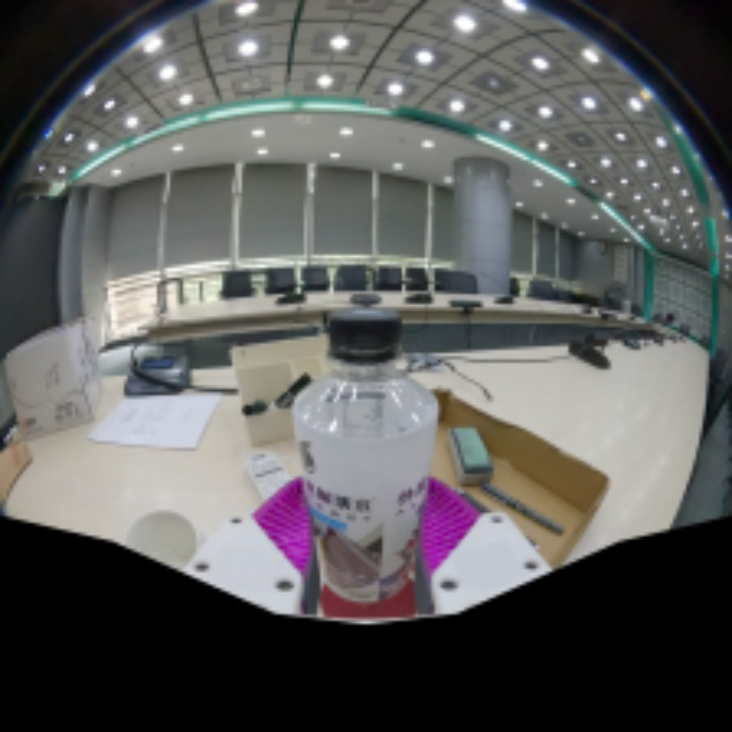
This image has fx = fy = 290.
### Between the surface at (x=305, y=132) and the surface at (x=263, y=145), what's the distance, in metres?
0.77

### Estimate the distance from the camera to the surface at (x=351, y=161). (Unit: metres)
4.24

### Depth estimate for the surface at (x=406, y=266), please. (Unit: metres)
5.83

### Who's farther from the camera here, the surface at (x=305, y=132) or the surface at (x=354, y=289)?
surface at (x=354, y=289)

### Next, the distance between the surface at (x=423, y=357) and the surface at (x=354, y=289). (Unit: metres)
4.29

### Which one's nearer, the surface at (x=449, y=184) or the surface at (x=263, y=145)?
surface at (x=263, y=145)

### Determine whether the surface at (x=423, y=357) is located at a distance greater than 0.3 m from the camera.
Yes

